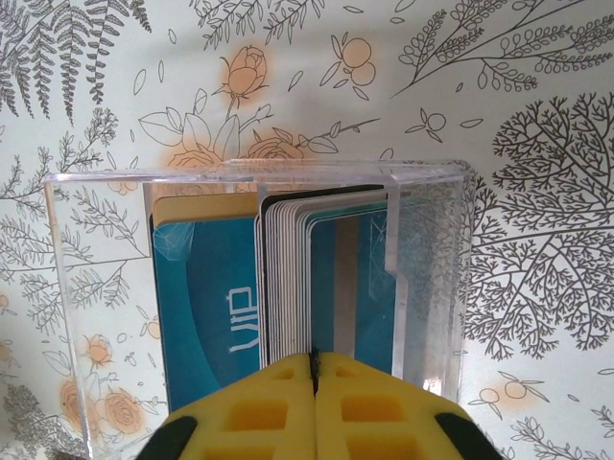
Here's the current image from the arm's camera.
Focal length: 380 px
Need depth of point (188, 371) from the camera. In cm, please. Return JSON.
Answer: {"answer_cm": 11.1}
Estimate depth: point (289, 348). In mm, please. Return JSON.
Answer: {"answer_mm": 97}
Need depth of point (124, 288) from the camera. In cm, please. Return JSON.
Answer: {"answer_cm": 19.8}
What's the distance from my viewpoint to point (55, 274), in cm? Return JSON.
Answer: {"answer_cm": 21.9}
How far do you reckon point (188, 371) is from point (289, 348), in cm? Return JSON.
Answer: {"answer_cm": 3.6}
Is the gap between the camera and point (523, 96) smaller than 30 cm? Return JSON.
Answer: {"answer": true}
